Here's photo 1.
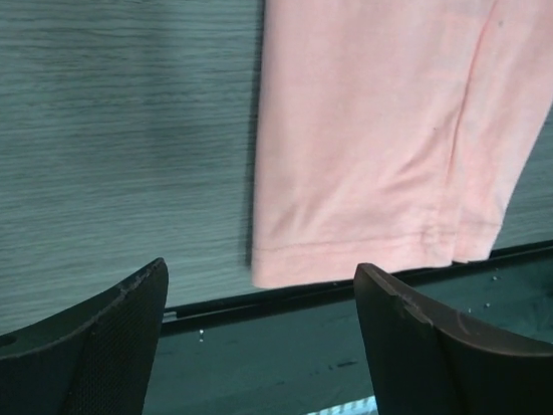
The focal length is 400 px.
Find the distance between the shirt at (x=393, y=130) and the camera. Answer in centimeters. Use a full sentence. The shirt at (x=393, y=130) lies at roughly 21.4 cm from the camera.
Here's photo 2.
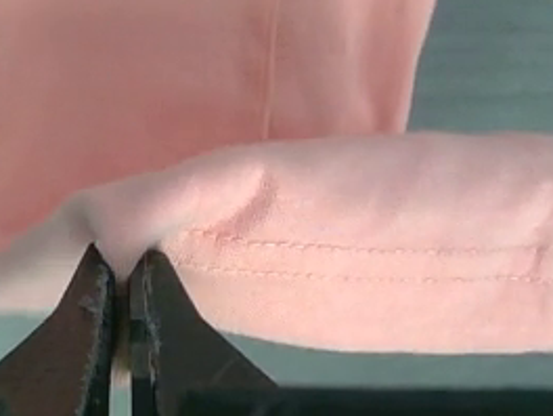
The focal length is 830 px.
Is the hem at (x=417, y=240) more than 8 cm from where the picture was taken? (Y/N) Y
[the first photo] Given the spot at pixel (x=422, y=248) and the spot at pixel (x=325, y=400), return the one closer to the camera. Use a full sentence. From the camera's viewpoint, the closer of the spot at pixel (x=422, y=248) and the spot at pixel (x=325, y=400) is the spot at pixel (x=422, y=248).
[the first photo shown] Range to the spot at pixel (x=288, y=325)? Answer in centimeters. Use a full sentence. The depth at the spot at pixel (x=288, y=325) is 25.8 cm.
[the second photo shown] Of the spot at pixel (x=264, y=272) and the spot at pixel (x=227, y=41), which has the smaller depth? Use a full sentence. Of the spot at pixel (x=264, y=272) and the spot at pixel (x=227, y=41), the lower depth value goes to the spot at pixel (x=264, y=272).
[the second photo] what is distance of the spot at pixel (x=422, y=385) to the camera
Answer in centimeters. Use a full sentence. Looking through the camera, the spot at pixel (x=422, y=385) is about 43.4 cm away.
